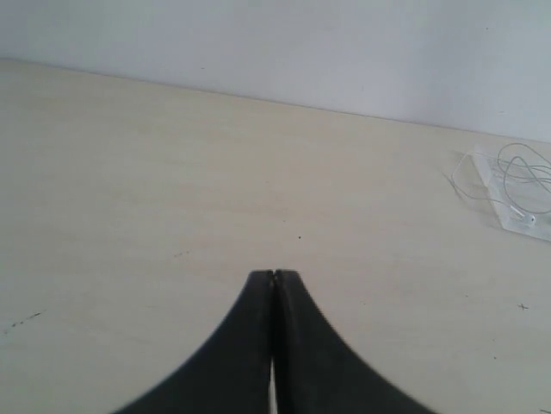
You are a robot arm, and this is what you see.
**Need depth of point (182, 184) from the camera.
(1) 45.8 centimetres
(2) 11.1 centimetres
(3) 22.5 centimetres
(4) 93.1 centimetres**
(1) 45.8 centimetres

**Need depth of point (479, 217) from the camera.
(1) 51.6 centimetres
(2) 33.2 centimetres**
(1) 51.6 centimetres

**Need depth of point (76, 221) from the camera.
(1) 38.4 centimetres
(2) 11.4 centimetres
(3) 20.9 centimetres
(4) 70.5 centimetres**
(1) 38.4 centimetres

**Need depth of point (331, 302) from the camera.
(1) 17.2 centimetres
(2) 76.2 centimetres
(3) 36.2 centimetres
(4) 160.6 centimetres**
(3) 36.2 centimetres

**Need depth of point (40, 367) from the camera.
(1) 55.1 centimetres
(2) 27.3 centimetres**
(2) 27.3 centimetres

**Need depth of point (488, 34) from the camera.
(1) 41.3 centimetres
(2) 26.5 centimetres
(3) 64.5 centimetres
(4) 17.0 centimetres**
(3) 64.5 centimetres

